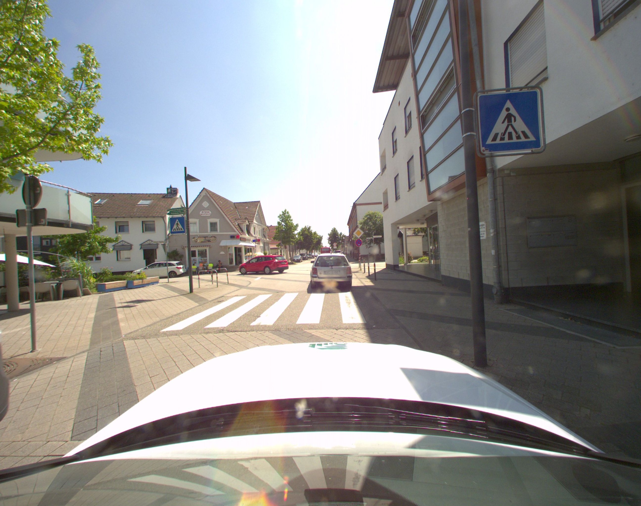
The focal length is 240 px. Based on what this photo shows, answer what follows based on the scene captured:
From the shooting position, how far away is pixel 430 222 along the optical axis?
14.1 metres

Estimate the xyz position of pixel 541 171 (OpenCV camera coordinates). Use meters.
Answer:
(5.15, -1.87, 5.69)

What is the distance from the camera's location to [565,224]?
18.6ft

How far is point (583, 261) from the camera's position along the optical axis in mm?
5681

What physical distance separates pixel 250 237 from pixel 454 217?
26218mm

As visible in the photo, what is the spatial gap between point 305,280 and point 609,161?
1131 cm

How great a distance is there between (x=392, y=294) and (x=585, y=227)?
16.2 feet

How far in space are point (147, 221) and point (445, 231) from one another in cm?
2861

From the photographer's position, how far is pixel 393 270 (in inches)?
619

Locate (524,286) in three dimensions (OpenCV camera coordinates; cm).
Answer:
(474, 82, 570)

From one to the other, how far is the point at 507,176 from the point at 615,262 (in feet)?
10.5

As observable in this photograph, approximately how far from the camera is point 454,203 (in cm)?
780

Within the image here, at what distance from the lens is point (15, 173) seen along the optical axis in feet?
14.4

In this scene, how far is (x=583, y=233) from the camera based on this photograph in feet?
18.6

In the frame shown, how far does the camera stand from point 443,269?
29.1 feet

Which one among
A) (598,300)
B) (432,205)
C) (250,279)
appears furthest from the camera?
(250,279)

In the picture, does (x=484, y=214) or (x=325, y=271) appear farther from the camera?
(x=325, y=271)

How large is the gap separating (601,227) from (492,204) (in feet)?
8.46

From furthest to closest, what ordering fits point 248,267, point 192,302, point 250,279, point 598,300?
point 248,267 > point 250,279 > point 192,302 > point 598,300

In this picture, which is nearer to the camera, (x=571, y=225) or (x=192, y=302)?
(x=571, y=225)

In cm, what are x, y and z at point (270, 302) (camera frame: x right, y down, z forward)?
(-171, 156, 754)

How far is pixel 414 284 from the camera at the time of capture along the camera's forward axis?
943cm

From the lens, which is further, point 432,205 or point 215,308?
point 432,205
